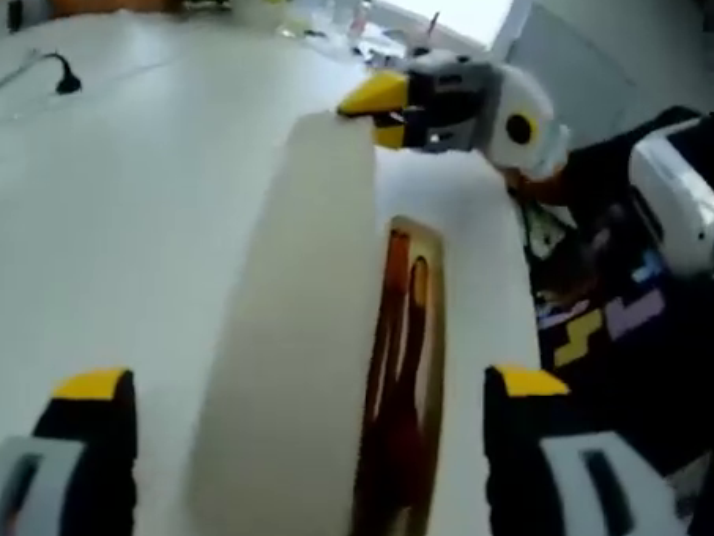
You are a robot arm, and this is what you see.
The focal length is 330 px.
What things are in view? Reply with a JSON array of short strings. ["white table", "long case with brown utensils inside", "long pale lid", "robot gripper with yellow tips", "black cable end", "dark fabric with colored block shapes"]
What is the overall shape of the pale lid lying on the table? Long and narrow
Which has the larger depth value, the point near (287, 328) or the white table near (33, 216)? The white table
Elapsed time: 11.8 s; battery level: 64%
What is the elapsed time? 11.8 s
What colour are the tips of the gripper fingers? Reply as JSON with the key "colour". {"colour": "yellow"}
